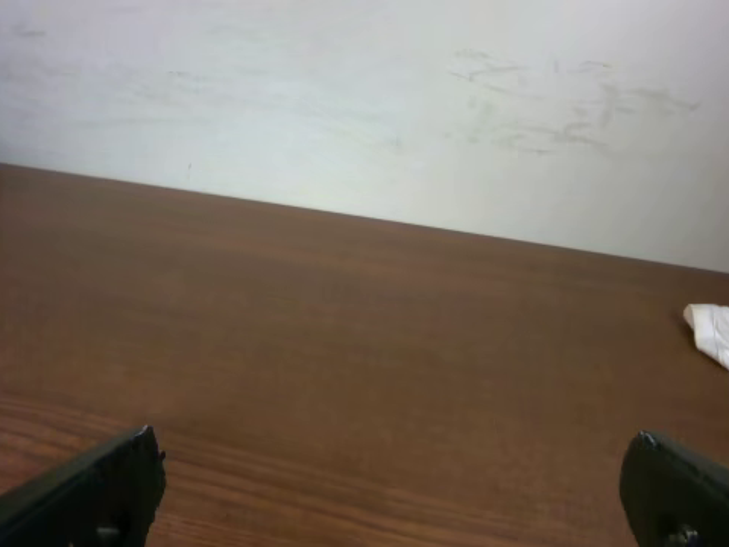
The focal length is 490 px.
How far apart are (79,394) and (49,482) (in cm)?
31.4

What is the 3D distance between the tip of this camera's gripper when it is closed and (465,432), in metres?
0.256

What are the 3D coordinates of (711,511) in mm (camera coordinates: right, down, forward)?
(50, 34, 67)

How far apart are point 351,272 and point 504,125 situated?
24.7 centimetres

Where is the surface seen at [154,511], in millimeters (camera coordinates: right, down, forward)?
(-40, 45, 95)

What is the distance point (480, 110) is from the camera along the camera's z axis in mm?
554

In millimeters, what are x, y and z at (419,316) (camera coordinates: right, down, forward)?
(52, 40, 450)

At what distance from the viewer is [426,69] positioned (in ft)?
1.785

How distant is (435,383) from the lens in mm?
373

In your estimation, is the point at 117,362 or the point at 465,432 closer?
the point at 465,432

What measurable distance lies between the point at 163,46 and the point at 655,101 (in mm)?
563

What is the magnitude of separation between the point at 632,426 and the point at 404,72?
1.383ft

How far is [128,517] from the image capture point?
85 mm

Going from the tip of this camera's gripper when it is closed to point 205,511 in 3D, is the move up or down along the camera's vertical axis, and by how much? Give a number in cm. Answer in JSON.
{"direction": "down", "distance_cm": 9.5}

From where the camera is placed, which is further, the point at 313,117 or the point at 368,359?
the point at 313,117

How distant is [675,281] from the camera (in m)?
0.553

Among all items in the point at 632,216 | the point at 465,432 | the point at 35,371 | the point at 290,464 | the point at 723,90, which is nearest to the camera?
the point at 290,464

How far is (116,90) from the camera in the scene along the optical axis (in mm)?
628

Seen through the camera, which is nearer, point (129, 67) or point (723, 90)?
point (723, 90)

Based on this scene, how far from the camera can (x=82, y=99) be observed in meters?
0.642

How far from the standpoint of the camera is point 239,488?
0.937 ft

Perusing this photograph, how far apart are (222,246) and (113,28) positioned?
0.300 metres

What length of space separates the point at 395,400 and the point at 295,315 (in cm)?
13.0

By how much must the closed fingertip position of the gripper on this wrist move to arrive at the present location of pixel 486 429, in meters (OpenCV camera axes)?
(0.080, 0.073, 0.241)

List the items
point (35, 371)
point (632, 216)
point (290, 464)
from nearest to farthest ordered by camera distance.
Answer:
point (290, 464) < point (35, 371) < point (632, 216)

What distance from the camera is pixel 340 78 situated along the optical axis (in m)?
0.567

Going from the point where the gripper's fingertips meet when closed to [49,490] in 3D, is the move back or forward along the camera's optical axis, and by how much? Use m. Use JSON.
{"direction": "back", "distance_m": 0.026}
